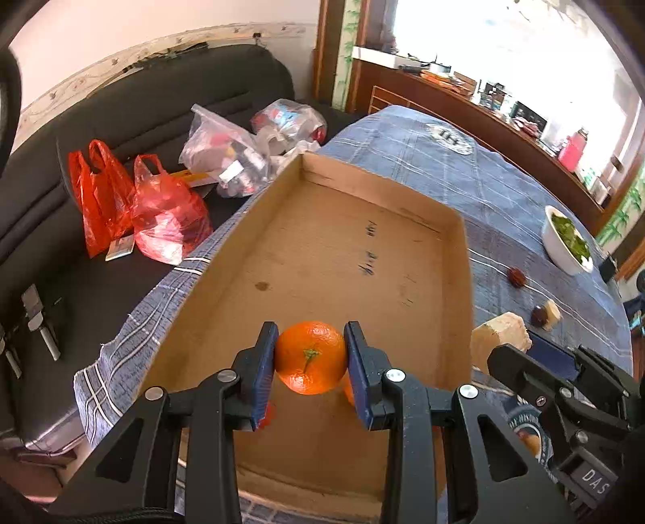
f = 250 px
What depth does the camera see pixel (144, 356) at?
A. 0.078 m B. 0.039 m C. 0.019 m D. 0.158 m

D. 0.158 m

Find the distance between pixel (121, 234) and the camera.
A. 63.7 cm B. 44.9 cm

A. 63.7 cm

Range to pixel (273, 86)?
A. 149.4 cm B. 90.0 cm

B. 90.0 cm

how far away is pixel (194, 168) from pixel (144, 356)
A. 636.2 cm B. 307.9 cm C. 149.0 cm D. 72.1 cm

D. 72.1 cm

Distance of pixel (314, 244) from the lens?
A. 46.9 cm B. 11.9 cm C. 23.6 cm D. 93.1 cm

C. 23.6 cm

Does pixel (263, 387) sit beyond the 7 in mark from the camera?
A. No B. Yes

A. No

